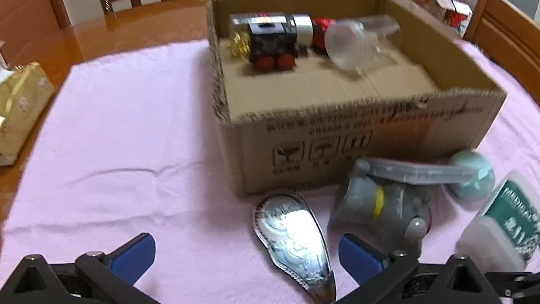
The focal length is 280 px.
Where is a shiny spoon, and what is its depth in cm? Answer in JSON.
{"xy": [294, 244], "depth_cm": 17.2}
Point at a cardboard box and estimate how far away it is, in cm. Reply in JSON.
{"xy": [357, 145], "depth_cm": 17.8}
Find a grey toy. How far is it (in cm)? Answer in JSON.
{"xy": [379, 208], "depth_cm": 16.1}
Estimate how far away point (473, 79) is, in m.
0.199
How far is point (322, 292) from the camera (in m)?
0.154
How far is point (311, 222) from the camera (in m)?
0.180
